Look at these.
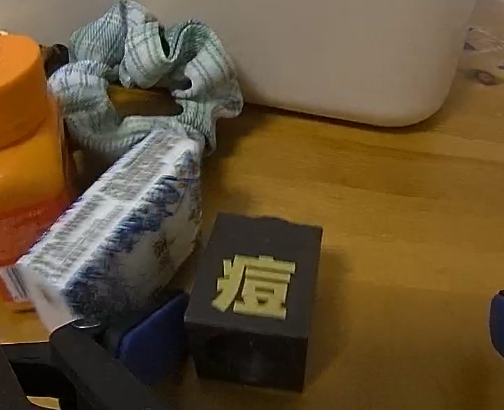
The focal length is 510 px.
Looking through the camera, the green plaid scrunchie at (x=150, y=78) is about 19.1 centimetres away.
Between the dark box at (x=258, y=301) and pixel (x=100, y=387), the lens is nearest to pixel (x=100, y=387).
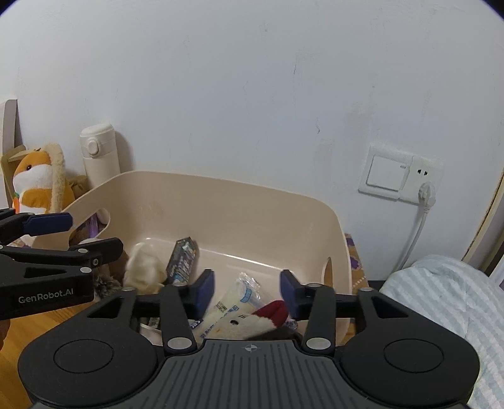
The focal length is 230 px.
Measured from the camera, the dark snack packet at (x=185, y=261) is 29.4 centimetres away.
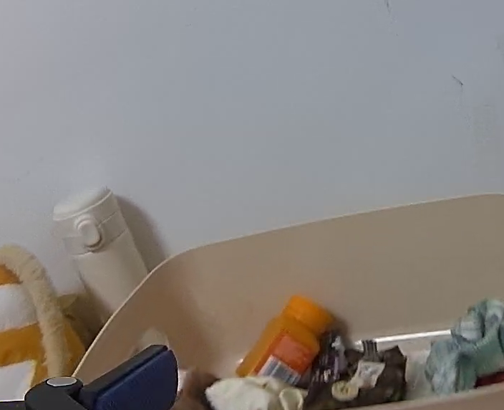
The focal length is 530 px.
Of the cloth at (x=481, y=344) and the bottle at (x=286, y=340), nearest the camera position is the cloth.
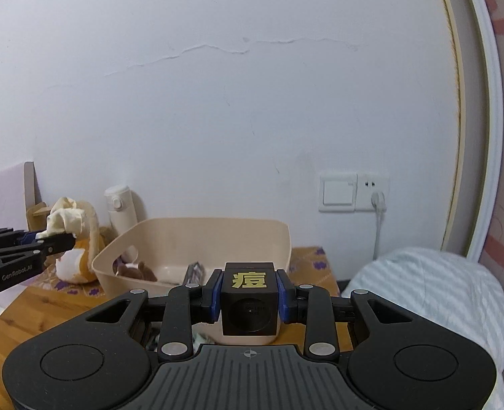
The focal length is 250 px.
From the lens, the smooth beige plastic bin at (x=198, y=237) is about 48.1 centimetres away.
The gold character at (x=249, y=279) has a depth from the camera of 12.1 centimetres.
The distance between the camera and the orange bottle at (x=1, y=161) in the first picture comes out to 13.2 centimetres.
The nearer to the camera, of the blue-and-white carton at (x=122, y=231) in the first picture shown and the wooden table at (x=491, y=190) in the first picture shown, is the blue-and-white carton.
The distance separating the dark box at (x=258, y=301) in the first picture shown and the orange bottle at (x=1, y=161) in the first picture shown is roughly 7.9 centimetres.
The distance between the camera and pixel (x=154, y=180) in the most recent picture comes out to 54.2 centimetres.
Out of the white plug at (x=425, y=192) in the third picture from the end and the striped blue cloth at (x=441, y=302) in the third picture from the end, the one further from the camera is the white plug.
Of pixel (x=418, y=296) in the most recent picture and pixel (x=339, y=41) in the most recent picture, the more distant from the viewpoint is pixel (x=339, y=41) in the most recent picture.
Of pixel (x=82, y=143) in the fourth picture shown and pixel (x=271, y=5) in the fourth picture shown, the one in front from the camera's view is pixel (x=271, y=5) in the fourth picture shown.
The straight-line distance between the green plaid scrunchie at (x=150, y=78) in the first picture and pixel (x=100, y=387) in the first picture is 13.8 centimetres.
